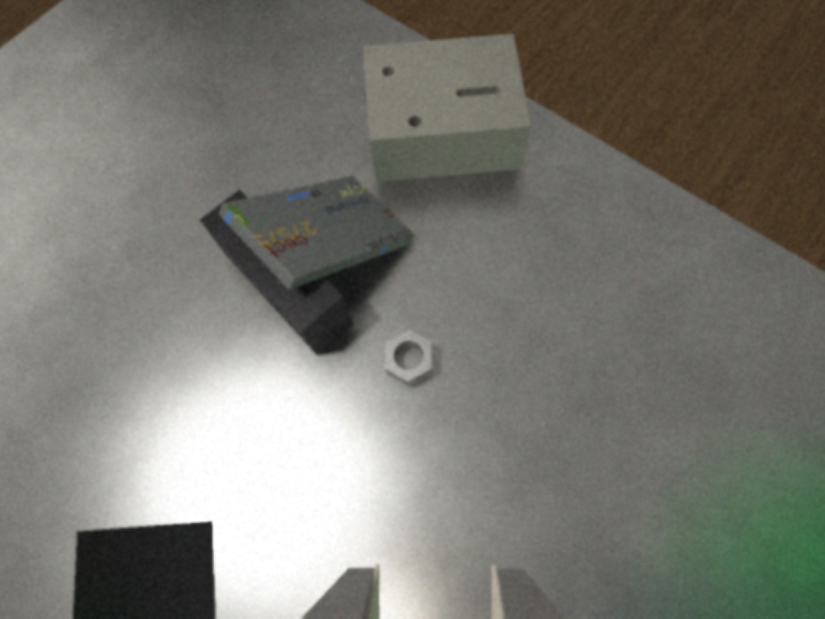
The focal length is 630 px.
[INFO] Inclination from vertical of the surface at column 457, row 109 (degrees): 90
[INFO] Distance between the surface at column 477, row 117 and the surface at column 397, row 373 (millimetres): 195
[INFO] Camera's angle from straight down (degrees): 20
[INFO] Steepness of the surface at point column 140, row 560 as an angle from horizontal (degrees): 60
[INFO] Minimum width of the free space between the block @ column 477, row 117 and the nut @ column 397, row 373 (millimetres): 133
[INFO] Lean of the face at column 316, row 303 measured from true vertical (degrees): 90
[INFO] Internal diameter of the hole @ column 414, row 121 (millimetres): 10
